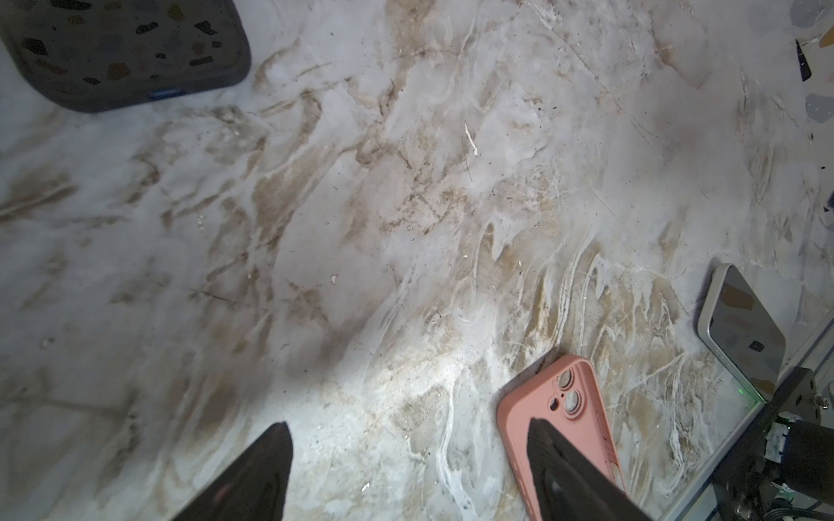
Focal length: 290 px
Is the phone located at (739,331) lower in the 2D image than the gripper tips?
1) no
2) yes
1)
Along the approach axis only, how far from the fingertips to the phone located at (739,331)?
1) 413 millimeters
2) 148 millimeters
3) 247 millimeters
2)
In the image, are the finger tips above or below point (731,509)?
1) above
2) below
1)
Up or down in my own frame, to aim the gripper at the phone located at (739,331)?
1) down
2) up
1)
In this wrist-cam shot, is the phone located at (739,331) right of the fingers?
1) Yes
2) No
1)
